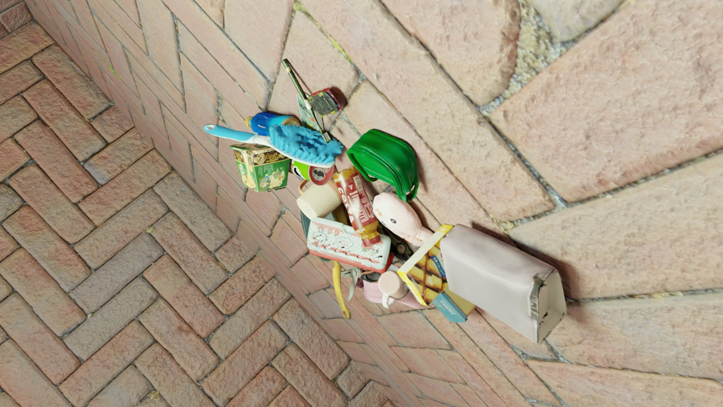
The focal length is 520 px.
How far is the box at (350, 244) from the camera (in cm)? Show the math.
Opposite edges: (308, 234), (393, 256)
True size ≈ 20.7 cm
Size in pixels = √((393 − 308)² + (256 − 234)²) = 88 px
Distance = focal length × true size / size in pixels = 520 × 20.7 / 88 = 122.3 cm
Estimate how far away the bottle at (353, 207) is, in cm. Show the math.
Opposite edges: (343, 169), (373, 244)
True size ≈ 17.6 cm
Size in pixels = √((373 − 343)² + (244 − 169)²) = 81 px
Distance = focal length × true size / size in pixels = 520 × 17.6 / 81 = 113.0 cm
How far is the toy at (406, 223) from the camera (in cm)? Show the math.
Opposite edges: (376, 195), (424, 243)
True size ≈ 14.2 cm
Size in pixels = √((424 − 376)² + (243 − 195)²) = 68 px
Distance = focal length × true size / size in pixels = 520 × 14.2 / 68 = 108.6 cm
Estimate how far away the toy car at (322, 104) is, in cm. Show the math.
Opposite edges: (317, 91), (332, 114)
True size ≈ 5.1 cm
Size in pixels = √((332 − 317)² + (114 − 91)²) = 27 px
Distance = focal length × true size / size in pixels = 520 × 5.1 / 27 = 98.2 cm
